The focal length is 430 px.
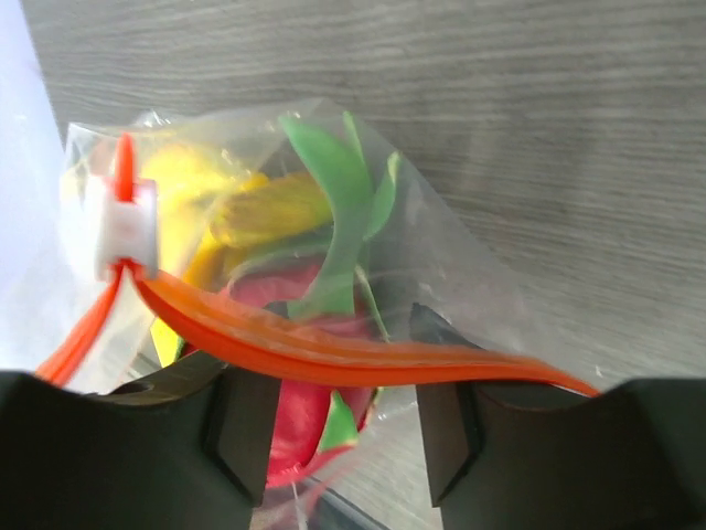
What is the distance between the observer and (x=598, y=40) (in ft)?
0.414

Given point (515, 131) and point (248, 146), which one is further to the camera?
point (248, 146)

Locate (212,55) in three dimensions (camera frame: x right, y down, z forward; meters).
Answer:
(-0.078, -0.114, 0.234)

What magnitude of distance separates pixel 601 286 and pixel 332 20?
148mm

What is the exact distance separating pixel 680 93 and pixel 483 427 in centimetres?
11.2

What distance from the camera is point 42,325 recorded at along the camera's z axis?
1.619ft

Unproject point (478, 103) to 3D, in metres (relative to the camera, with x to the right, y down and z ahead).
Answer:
(0.044, -0.058, 0.154)

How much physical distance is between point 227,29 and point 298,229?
4.73 inches

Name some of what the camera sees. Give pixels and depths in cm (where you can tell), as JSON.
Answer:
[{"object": "banana", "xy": [237, 210], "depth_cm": 18.3}, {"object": "loose orange strip", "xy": [331, 359]}, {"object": "white slider", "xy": [121, 226]}, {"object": "dragon fruit", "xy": [292, 436], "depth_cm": 14.9}]

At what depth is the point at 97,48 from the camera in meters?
0.307

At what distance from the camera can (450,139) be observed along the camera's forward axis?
0.542 feet

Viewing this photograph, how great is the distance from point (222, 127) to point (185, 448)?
0.210m

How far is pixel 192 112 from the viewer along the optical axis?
10.32 inches

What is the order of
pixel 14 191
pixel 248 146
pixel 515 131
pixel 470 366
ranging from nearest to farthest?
pixel 470 366
pixel 515 131
pixel 248 146
pixel 14 191

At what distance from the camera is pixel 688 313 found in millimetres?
135

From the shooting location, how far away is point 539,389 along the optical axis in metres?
0.078

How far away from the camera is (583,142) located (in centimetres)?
13.8

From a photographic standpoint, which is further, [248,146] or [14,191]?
[14,191]
